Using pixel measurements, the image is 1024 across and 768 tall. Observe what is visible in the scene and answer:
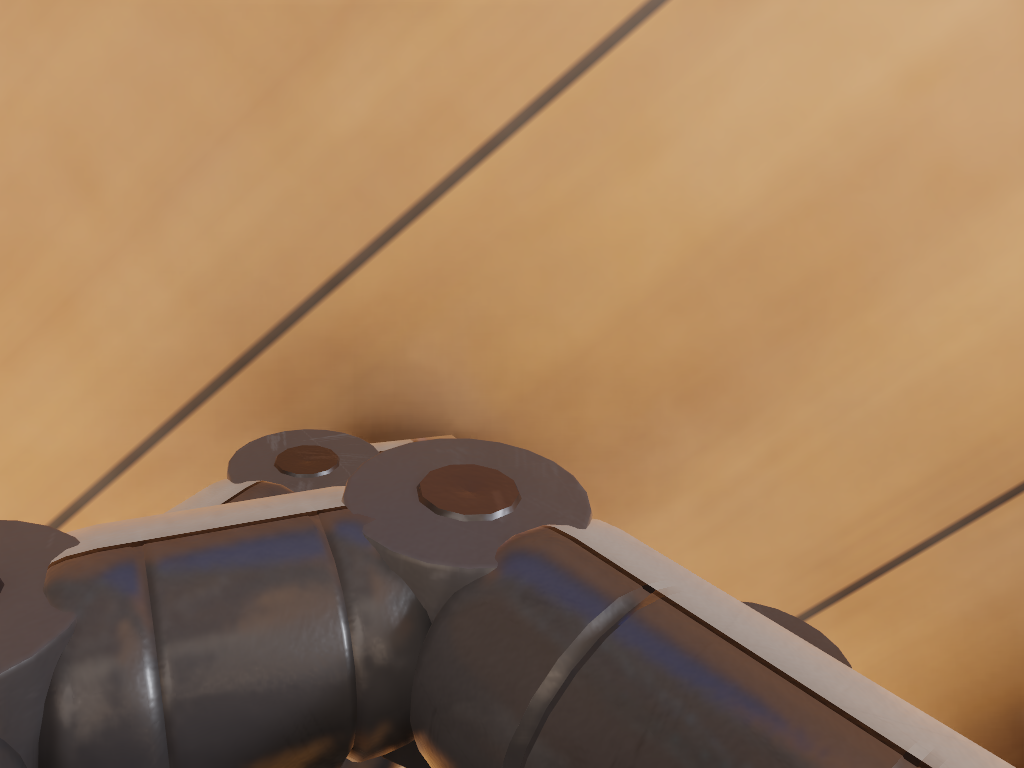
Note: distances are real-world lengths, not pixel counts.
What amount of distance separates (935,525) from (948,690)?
4.6 cm

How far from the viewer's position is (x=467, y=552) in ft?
0.215

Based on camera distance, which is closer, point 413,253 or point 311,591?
point 311,591

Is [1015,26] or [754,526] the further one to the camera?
[754,526]

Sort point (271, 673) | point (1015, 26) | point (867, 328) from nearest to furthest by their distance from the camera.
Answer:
point (271, 673) → point (1015, 26) → point (867, 328)

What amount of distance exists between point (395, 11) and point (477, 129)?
0.074 feet

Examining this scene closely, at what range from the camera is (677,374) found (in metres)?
0.154

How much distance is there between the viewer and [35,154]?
139mm

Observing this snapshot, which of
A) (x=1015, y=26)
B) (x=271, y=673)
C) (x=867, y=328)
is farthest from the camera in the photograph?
(x=867, y=328)

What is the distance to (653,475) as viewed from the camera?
162 millimetres

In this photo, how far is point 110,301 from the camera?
5.89 inches

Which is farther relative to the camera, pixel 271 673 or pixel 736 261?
pixel 736 261

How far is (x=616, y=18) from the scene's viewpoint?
13.0 cm

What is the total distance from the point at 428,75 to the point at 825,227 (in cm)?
7.4

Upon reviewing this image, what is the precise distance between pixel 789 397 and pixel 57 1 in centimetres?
14.6

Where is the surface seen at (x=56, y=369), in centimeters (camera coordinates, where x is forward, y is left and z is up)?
(15.5, 8.9, 0.3)

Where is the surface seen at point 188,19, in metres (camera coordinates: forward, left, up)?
(0.131, 0.053, 0.060)

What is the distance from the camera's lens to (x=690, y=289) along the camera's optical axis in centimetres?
14.7

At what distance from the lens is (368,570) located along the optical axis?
0.065 meters

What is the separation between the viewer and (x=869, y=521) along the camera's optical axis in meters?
0.166

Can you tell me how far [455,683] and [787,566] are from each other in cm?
12.8

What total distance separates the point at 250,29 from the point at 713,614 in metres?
0.119

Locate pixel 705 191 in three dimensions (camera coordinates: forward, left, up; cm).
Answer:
(14.0, -3.4, 3.4)
